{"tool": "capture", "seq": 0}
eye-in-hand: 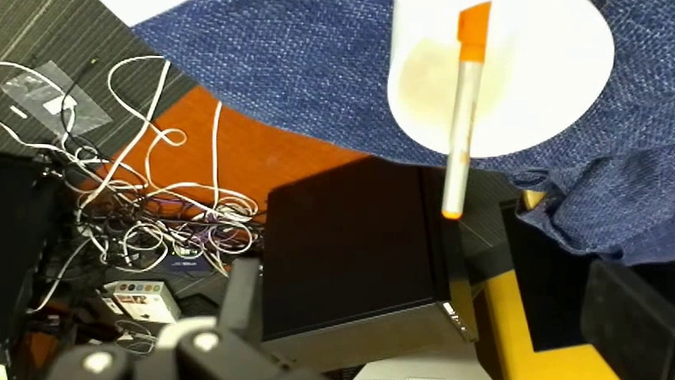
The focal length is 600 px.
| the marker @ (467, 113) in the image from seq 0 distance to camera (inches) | 11 |
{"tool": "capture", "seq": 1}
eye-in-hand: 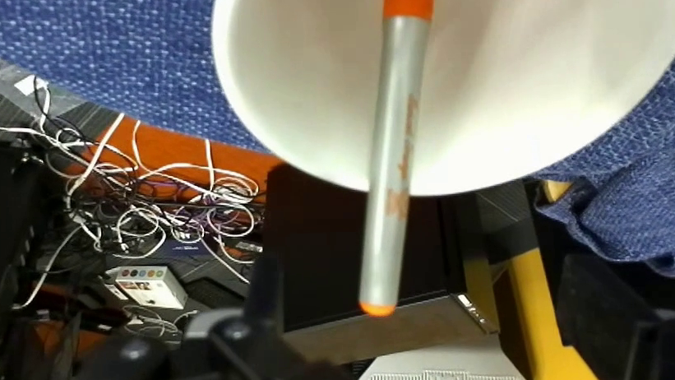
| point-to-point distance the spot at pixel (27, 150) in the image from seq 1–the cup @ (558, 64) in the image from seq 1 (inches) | 58 |
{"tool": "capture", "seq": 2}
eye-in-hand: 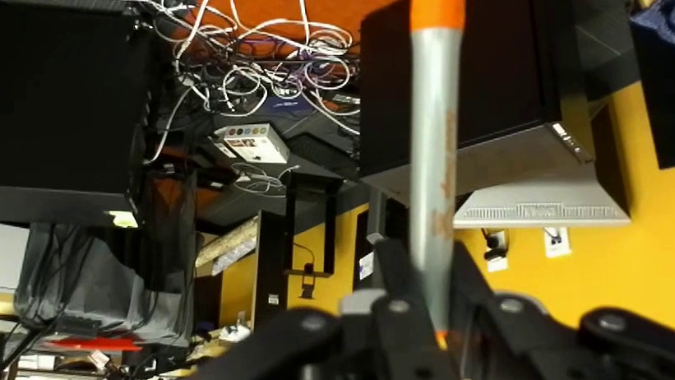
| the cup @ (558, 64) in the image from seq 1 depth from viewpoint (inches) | 6 |
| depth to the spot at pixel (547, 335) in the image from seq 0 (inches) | 49 |
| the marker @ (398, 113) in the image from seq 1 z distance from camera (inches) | 6 |
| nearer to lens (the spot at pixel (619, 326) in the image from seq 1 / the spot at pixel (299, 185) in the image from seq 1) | spot at pixel (619, 326) in the image from seq 1 |
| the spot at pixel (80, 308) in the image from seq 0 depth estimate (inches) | 82 |
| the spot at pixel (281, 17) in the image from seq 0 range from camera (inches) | 13 |
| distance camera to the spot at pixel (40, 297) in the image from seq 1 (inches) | 75 |
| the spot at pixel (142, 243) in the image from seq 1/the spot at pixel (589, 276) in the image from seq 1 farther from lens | spot at pixel (142, 243) in the image from seq 1 |
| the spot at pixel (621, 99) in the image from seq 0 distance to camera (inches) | 16 |
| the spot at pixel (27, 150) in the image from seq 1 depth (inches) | 55 |
